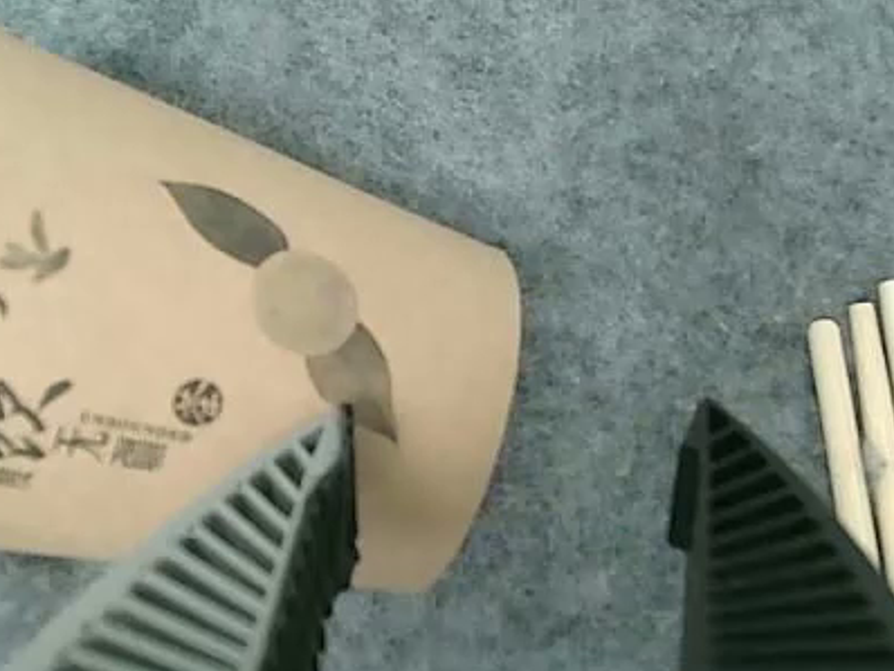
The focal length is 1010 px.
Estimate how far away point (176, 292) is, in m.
0.128
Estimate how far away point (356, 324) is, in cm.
14.0
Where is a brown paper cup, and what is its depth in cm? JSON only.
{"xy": [50, 299], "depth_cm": 12.1}
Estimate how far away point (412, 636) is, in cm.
17.7
